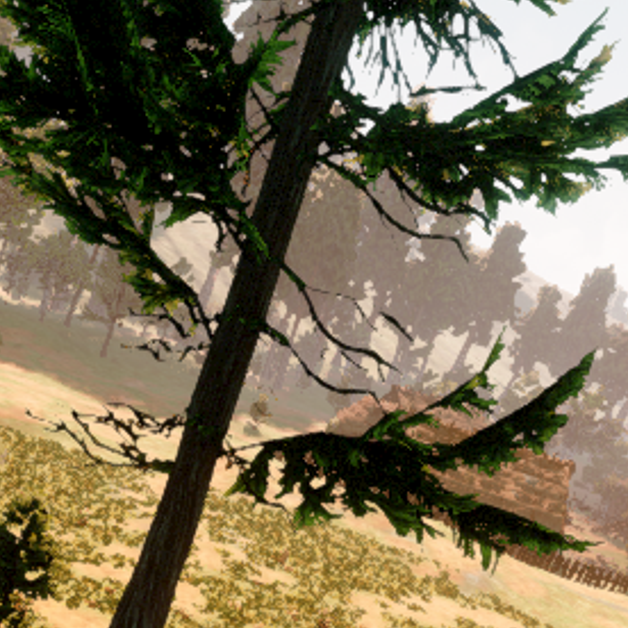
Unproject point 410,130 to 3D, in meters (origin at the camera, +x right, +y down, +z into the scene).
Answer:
(1.10, -2.22, 9.83)

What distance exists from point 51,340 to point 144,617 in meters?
66.5

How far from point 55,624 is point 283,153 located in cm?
1318

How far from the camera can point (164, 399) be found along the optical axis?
68230mm

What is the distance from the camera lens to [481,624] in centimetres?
3103

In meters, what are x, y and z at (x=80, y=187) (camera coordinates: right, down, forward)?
(-3.85, -2.04, 11.71)

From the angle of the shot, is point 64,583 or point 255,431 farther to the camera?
point 255,431

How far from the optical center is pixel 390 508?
8.75 meters

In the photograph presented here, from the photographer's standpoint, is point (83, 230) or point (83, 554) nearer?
point (83, 230)

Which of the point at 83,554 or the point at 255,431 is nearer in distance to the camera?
the point at 83,554

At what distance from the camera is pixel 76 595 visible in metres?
19.4

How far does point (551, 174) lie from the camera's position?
484 inches

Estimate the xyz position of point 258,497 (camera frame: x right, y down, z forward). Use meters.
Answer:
(-0.76, 2.45, 9.44)

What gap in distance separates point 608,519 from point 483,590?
53744 mm

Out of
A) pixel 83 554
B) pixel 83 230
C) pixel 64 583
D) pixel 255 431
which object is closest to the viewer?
pixel 83 230

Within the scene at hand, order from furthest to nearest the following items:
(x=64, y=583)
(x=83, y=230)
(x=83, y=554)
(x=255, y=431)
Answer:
(x=255, y=431) > (x=83, y=554) > (x=64, y=583) > (x=83, y=230)

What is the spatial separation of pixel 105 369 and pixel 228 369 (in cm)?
6496

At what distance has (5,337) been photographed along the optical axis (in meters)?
67.1

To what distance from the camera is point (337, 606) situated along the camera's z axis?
26395 mm

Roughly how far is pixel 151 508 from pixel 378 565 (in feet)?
37.5

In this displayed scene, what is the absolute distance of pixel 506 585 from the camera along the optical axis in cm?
3868

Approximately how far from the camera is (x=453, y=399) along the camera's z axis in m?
9.85

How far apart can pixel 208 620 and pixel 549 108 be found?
16.2 m
